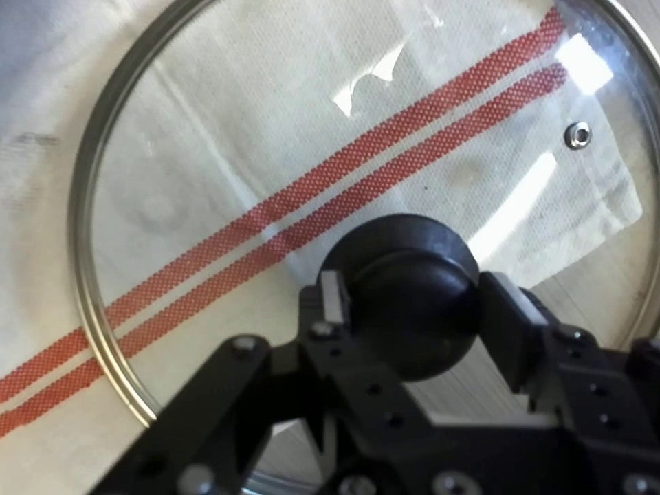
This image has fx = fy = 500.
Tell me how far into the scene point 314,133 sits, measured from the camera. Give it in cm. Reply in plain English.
From the viewpoint of this photo, point 314,133 is 19.8 cm away.
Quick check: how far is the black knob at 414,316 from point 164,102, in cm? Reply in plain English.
Measured in 3D, the distance from the black knob at 414,316 to point 164,102 is 12.3 cm.
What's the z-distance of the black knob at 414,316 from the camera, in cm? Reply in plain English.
The range from the camera to the black knob at 414,316 is 16.8 cm.
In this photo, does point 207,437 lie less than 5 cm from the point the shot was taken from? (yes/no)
No.
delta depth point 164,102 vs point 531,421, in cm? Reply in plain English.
The front-to-back separation from point 531,421 back to point 164,102 is 9.1 cm.
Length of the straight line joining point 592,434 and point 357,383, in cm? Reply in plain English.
In the real scene, point 592,434 and point 357,383 are separated by 4.1 cm, point to point.
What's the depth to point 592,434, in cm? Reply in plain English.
From where the picture was taken, point 592,434 is about 8.7 cm away.
